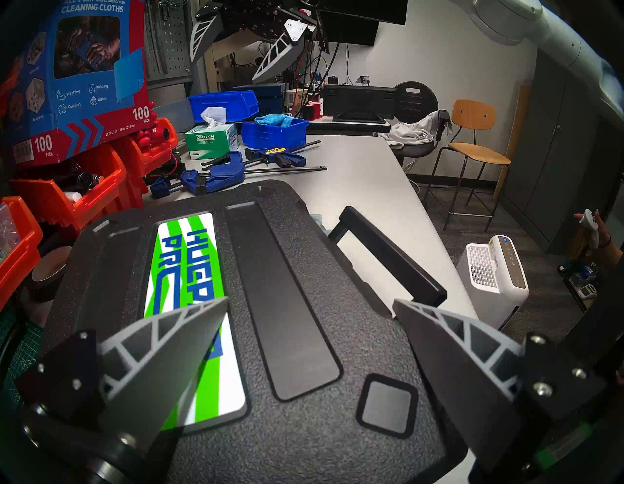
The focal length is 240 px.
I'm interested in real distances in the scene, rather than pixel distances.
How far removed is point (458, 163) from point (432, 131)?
40.62 inches

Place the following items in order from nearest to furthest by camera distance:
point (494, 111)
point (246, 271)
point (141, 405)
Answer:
1. point (141, 405)
2. point (246, 271)
3. point (494, 111)

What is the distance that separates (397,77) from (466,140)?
0.931 m

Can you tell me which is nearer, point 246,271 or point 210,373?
point 210,373

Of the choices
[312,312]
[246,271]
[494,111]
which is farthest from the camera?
[494,111]

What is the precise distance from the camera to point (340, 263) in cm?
13.8

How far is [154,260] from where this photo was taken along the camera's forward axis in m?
0.142

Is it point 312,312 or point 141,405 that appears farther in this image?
point 312,312

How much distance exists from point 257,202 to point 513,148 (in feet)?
9.869

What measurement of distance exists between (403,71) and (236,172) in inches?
88.89

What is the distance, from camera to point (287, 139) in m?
0.637

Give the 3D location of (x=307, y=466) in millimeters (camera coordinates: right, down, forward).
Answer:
(-1, 70, 64)

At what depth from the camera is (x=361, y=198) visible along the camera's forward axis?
0.450m

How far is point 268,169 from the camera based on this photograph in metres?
0.528

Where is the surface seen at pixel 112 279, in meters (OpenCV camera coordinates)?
(-0.121, 0.022, 0.127)

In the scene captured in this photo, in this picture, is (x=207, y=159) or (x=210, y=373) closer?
(x=210, y=373)

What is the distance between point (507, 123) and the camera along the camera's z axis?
6.836 feet

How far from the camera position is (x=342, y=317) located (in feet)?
0.358

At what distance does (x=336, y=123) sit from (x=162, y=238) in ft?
3.150

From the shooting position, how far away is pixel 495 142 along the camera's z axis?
87.50 inches

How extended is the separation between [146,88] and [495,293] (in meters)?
1.237

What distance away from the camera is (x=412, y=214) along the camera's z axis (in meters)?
0.406

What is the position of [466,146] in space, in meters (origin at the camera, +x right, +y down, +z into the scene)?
(1.244, -0.771, 1.747)
